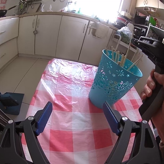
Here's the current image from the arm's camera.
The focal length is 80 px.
What is the depth value of the blue basket at (114,80)? No need to be exact.

Approximately 16 cm

What is the depth value of the tablecloth at (72,70)? No need to be exact.

Approximately 35 cm

What is the depth value of pixel (115,85)? No need to be exact.

Approximately 17 cm

What is the depth value of pixel (64,19)? No need to be exact.

Approximately 76 cm

What is the depth value of pixel (26,56)? No need to be exact.

Approximately 105 cm

What is the depth value of pixel (125,84)? No need to be exact.

Approximately 16 cm

